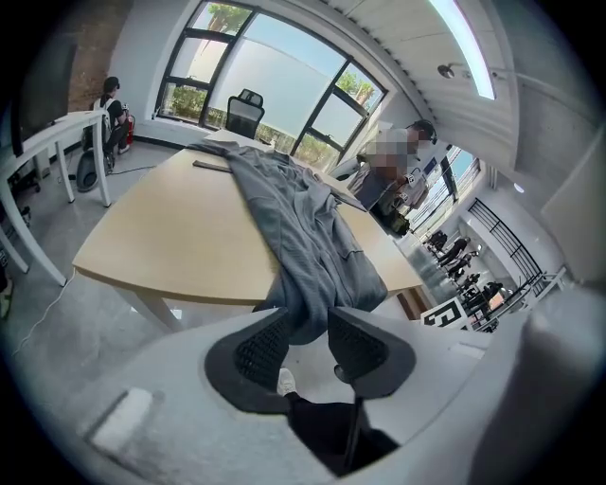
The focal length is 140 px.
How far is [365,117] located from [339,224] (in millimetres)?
2927

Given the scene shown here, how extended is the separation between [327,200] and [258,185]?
25.7 centimetres

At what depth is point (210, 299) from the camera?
15.1 centimetres

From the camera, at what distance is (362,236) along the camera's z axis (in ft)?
1.74

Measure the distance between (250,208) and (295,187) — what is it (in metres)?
0.26

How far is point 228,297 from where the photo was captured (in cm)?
16.0

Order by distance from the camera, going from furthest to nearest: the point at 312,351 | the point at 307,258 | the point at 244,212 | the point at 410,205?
the point at 410,205 > the point at 312,351 > the point at 244,212 > the point at 307,258

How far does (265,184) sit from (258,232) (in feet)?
0.55

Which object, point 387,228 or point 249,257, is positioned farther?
point 387,228

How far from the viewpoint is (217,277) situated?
170 millimetres

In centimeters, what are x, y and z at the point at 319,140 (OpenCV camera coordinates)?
(27.4, -181.9, 233.6)

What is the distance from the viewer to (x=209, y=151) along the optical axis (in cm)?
38.7

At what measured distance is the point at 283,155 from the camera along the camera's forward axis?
0.72 m

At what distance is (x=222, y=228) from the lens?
0.23 metres

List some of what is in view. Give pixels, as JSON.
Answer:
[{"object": "office chair", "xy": [245, 106]}]

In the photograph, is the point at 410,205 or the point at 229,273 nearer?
the point at 229,273

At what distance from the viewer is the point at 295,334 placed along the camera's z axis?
214mm

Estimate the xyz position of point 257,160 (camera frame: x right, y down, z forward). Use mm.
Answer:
(-175, -288, 473)
